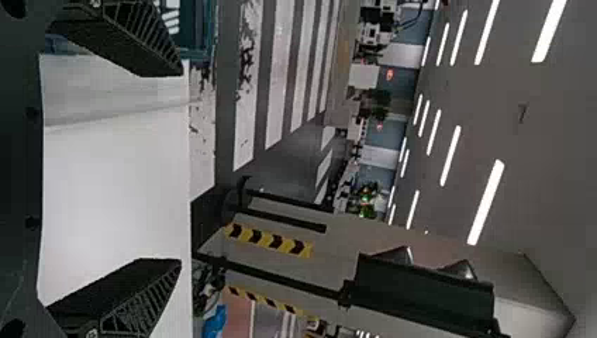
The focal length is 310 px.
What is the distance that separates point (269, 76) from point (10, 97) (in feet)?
10.09

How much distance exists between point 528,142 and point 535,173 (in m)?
0.43

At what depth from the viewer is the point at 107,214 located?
1.535 ft

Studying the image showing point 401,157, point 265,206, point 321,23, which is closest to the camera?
point 265,206

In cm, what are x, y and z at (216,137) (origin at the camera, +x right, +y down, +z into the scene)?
(-62.1, -22.8, 229.9)

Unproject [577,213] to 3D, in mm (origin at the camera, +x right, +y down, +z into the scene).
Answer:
(2109, 346, 2286)

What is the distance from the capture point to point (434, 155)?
7704mm

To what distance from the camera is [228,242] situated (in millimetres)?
2795

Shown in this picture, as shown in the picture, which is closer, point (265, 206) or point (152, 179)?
point (152, 179)

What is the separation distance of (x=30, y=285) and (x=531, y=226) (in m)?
3.58

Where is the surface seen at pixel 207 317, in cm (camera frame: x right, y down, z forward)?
(-80.4, 132.8, 268.4)

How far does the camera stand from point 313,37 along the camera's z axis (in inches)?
172.08

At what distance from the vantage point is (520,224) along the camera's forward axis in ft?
9.96

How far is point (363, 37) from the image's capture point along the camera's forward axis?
27.602ft

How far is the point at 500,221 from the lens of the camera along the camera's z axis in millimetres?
3458

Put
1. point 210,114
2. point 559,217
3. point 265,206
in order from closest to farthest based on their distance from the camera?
point 210,114 → point 559,217 → point 265,206

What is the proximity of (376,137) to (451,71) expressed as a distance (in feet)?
26.66

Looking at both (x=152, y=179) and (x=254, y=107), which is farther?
(x=254, y=107)

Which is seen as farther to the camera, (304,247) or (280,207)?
(280,207)

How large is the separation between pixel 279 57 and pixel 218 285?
233.9cm

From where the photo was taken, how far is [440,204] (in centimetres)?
612.1

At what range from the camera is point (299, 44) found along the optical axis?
3.80 m

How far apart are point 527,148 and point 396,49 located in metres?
12.69
